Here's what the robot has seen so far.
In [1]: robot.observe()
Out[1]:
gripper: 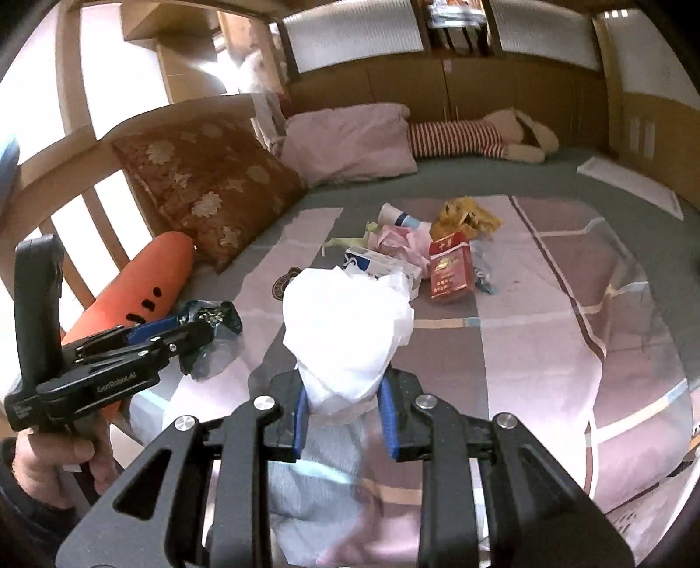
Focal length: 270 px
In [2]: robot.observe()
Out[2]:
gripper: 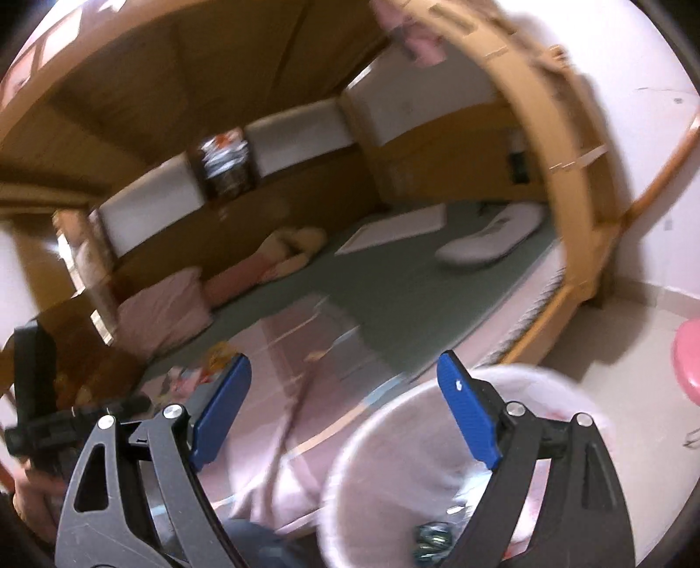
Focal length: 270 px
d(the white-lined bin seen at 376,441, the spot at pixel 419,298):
16.5 inches
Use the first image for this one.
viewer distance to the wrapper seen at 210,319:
7.5 inches
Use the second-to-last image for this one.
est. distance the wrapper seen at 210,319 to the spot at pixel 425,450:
7.2 inches
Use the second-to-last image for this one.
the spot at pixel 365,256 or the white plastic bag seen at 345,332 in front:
the white plastic bag seen at 345,332
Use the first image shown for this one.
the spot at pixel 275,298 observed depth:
17.2 inches
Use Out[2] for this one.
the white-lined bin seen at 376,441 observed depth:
10.1 inches
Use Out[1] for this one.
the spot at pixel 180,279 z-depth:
19.1 inches
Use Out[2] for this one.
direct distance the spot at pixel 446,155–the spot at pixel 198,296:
54.5 inches
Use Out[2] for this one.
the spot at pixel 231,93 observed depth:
37.5 inches
